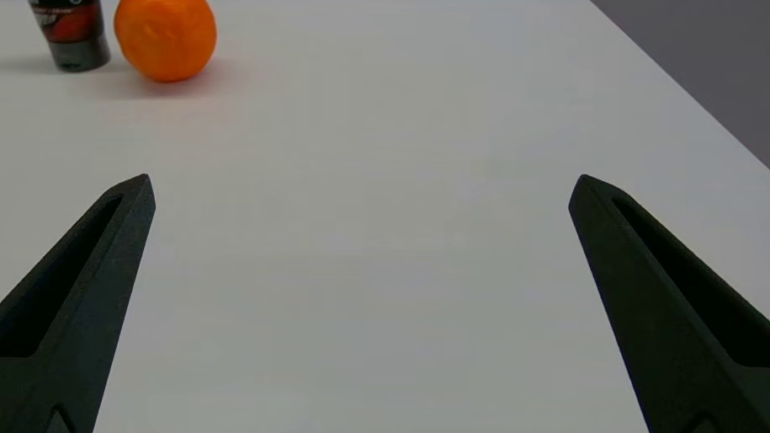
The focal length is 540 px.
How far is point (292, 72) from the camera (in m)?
0.448
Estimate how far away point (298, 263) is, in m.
0.275
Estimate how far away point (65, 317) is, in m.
0.084
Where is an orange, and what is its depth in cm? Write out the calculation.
Pixel: (164, 21)
Edges: (119, 45), (212, 14)
Size in the image = sqrt((212 - 119)^2 + (45 - 14)^2) = 98 px
True size: about 7.3 cm
Depth = focal length * true size / size in the image = 540 * 7.3 / 98 = 40.2 cm
